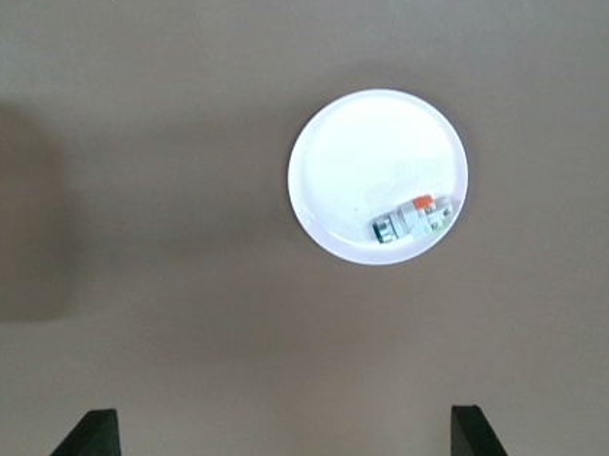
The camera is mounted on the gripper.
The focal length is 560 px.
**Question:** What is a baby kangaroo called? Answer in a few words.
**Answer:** A joey

**Question:** The white plate located at (356, 161), relative to the gripper: left side or right side?
**Answer:** The answer is right.

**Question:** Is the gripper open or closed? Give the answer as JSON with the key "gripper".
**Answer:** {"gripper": "open"}

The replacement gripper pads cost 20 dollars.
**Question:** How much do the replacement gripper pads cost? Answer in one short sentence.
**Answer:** The replacement gripper pads cost 20 dollars.

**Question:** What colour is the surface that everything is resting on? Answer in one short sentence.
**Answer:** The surface is a greyish brown.

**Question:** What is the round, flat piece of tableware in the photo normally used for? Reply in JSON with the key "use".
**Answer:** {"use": "serving or holding food"}

